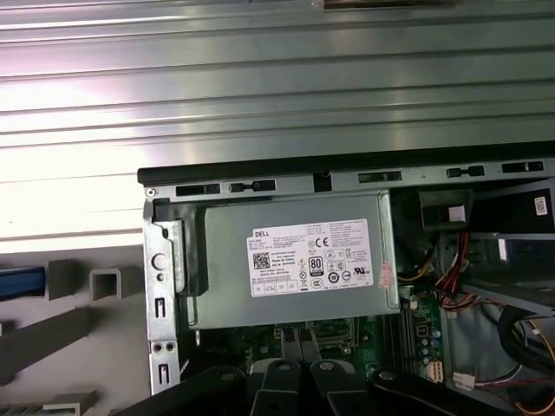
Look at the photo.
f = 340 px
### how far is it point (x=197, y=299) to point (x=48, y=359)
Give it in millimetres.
Roughly 257 mm in a straight line.

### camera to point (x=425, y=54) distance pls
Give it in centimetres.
That's 39.2 cm.

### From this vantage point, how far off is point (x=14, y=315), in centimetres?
It's roughly 35.5 cm from the lens.

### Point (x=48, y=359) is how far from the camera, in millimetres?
355 mm or so.

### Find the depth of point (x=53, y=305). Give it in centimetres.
Point (x=53, y=305) sits about 35.8 cm away.

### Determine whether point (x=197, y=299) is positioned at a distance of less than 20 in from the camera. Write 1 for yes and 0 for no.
1

